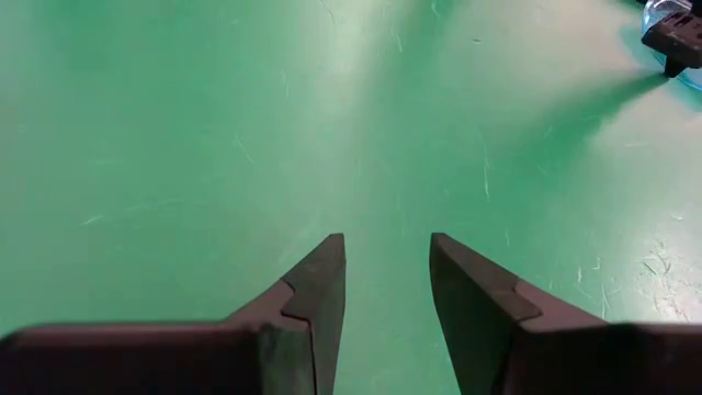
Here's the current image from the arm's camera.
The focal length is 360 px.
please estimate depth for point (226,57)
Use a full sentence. From the lens, point (226,57) is about 20.6 cm away.
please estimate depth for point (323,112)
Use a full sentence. From the lens, point (323,112) is about 21.2 cm away.
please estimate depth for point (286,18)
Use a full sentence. From the lens, point (286,18) is about 23.8 cm away.
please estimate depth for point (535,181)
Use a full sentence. From the lens, point (535,181) is about 25.1 cm away.
